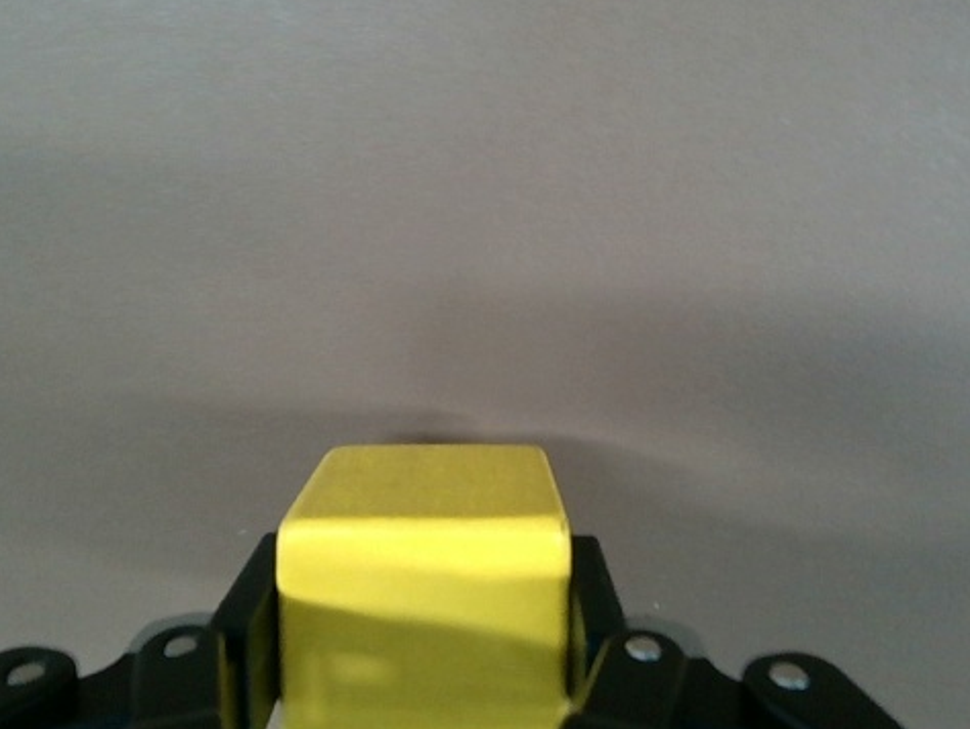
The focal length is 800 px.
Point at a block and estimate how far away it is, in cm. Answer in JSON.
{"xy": [422, 553], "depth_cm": 12.9}
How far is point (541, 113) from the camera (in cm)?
19.4
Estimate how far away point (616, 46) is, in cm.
19.1
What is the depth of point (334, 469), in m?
0.159
